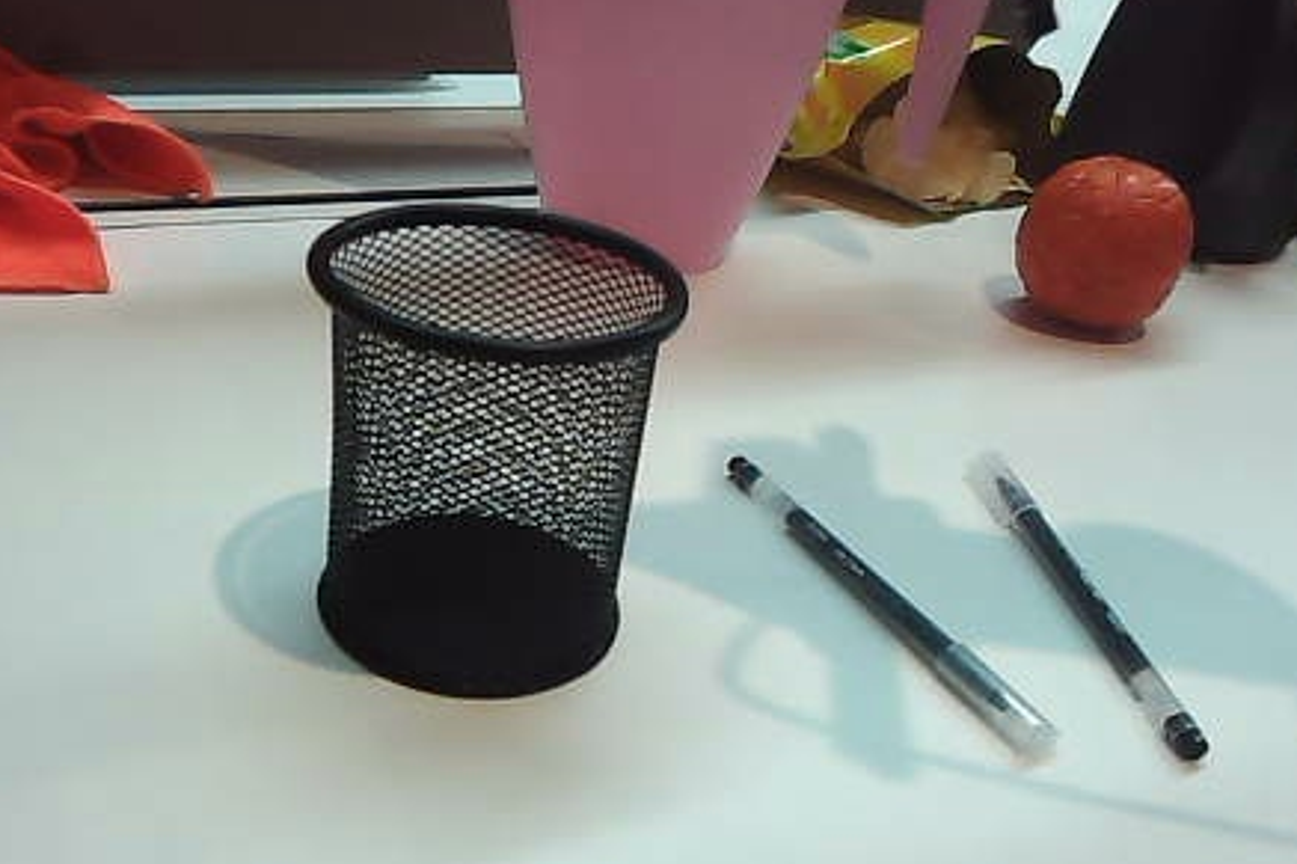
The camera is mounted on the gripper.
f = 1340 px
longest extent of the pen basket: 123mm
the pen basket width, estimated: 74mm
